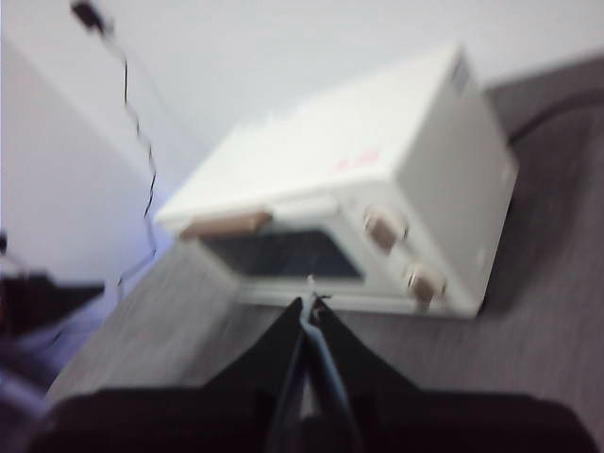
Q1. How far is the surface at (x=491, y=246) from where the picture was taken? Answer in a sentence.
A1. Measured from the camera, the surface at (x=491, y=246) is 16.4 inches away.

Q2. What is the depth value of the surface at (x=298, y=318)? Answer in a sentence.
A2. From the viewpoint of this photo, the surface at (x=298, y=318) is 4.4 inches away.

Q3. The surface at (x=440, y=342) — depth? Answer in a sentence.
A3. The image puts the surface at (x=440, y=342) at a depth of 16.4 inches.

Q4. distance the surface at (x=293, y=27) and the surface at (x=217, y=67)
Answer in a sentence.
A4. The surface at (x=293, y=27) and the surface at (x=217, y=67) sit about 8.9 inches from each other.

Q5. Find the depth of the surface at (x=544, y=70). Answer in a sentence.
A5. The surface at (x=544, y=70) lies at roughly 25.9 inches from the camera.

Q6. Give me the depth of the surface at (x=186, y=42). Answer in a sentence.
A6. The camera is separated from the surface at (x=186, y=42) by 36.4 inches.

